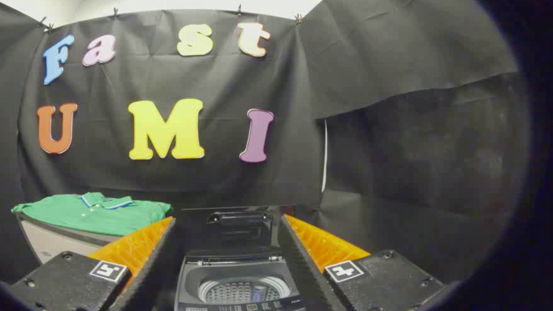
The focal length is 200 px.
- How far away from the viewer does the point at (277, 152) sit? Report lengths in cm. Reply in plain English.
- Looking through the camera, the point at (277, 152) is about 104.7 centimeters away.
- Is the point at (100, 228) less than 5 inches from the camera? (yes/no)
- No
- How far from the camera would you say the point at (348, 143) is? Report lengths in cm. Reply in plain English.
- The point at (348, 143) appears at a camera distance of 95.6 centimeters.
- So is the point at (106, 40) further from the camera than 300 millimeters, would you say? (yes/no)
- Yes
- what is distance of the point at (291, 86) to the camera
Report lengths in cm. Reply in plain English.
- Seen from the camera, the point at (291, 86) lies at a depth of 104.4 centimeters.
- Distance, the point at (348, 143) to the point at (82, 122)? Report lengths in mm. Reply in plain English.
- The segment joining the point at (348, 143) and the point at (82, 122) has a length of 1361 millimeters.
